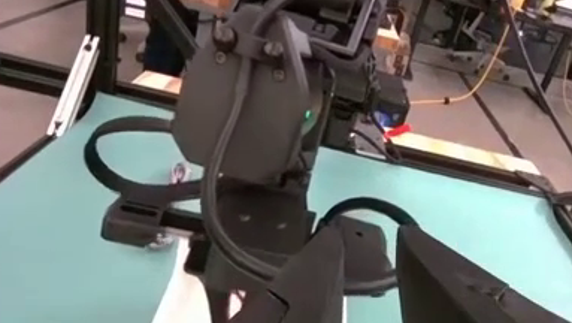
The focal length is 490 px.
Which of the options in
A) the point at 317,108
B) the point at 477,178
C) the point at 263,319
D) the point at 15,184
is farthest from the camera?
the point at 477,178

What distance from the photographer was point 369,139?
0.756 metres

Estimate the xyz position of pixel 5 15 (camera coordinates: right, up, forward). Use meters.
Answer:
(-1.862, 0.971, 3.428)

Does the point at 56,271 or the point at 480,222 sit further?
the point at 480,222

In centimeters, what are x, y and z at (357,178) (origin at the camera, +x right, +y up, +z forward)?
(10.3, -2.4, 68.1)

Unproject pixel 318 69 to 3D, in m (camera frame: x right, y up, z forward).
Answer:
(0.019, 0.050, 0.265)

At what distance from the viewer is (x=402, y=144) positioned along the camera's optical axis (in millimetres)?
811

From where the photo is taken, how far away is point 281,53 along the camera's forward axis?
0.719ft

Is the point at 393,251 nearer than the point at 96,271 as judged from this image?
No

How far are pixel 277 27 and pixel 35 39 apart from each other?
3391 mm

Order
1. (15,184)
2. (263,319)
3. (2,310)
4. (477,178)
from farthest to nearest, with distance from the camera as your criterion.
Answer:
(477,178) > (15,184) > (2,310) > (263,319)

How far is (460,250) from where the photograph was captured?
0.573m

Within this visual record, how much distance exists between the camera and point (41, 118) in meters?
0.801

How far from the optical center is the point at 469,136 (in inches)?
116.94

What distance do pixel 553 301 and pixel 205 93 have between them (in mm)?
491

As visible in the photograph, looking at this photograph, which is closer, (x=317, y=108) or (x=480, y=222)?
(x=317, y=108)

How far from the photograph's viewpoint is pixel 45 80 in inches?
29.97

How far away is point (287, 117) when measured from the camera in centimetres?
22.0

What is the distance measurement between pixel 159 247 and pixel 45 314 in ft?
0.389

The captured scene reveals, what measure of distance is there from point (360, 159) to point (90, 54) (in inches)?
16.14

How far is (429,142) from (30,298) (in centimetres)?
65.4

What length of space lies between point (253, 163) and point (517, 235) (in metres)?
0.526

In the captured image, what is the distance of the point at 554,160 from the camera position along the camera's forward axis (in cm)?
291.8
